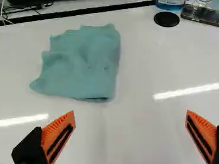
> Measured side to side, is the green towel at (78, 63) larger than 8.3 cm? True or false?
True
